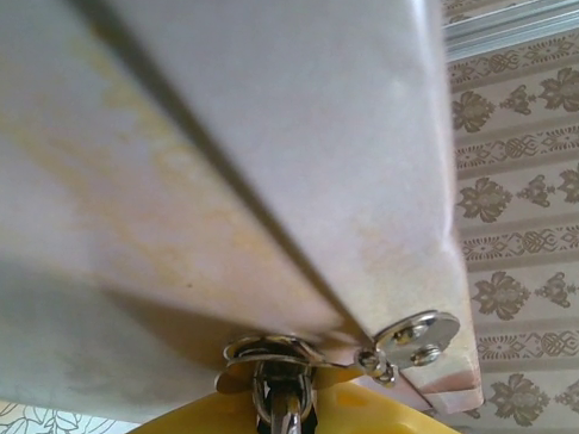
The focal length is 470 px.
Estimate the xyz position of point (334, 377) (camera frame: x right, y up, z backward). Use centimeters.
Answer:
(0.8, -2.8, -7.9)

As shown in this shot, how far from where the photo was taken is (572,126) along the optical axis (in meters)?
0.673

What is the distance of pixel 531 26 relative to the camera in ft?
2.320

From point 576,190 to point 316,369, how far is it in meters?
0.704

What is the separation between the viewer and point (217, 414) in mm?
75

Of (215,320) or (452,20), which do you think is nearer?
(215,320)

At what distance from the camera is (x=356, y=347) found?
71 mm

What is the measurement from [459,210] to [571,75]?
0.249m

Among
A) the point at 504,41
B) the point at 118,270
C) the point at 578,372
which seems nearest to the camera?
the point at 118,270

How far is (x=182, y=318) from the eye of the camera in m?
0.066

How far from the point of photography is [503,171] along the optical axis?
2.278 feet

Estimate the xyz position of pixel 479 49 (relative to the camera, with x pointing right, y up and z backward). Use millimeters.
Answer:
(295, 260, -735)

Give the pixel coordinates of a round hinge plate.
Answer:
[421,340]

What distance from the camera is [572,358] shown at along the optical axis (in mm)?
616

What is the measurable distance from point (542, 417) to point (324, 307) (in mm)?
692

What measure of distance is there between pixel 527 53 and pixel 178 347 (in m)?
0.790

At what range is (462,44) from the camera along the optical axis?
738 mm

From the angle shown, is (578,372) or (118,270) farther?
(578,372)
